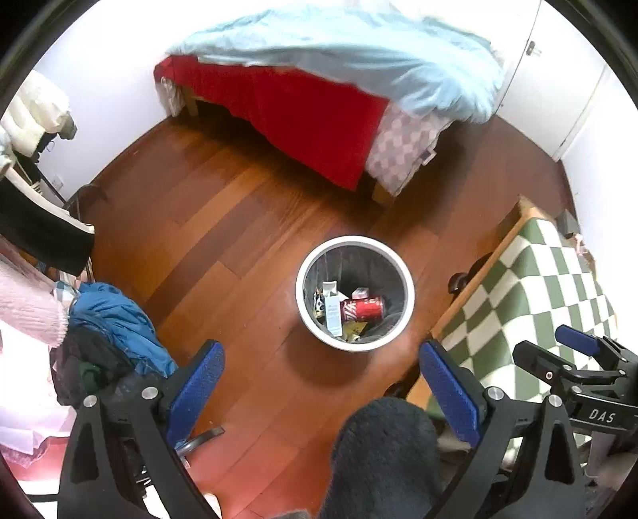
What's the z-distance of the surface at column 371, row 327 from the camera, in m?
It's 0.613m away.
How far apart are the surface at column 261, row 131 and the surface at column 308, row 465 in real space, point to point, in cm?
My estimate is 121.0cm.
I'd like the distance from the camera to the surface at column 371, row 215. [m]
Around 0.904m.
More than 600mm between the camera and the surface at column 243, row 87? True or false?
true
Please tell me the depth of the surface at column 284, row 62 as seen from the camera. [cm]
Its depth is about 56.7cm.
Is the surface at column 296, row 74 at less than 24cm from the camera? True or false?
false
